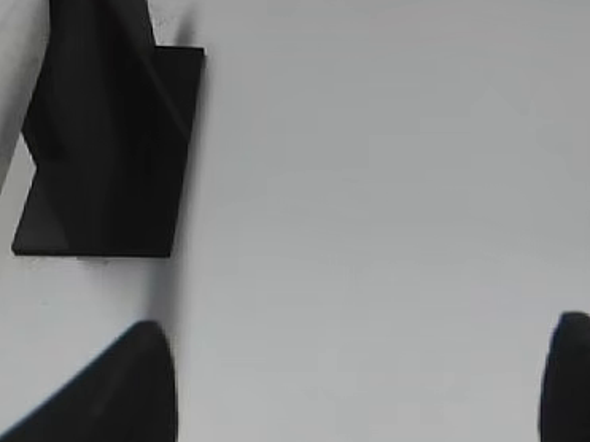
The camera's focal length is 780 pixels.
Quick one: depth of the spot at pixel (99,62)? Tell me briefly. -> About 37.5 cm.
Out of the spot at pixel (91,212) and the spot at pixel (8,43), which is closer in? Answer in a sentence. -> The spot at pixel (8,43) is the nearer one.
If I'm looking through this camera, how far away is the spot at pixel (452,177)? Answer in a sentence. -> The depth is 44.1 cm.
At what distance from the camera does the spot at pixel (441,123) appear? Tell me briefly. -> Close to 46.5 cm.
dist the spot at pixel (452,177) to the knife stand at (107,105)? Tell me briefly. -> Close to 19.0 cm.
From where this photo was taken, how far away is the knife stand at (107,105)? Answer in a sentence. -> The camera is 38.9 cm from the knife stand at (107,105).
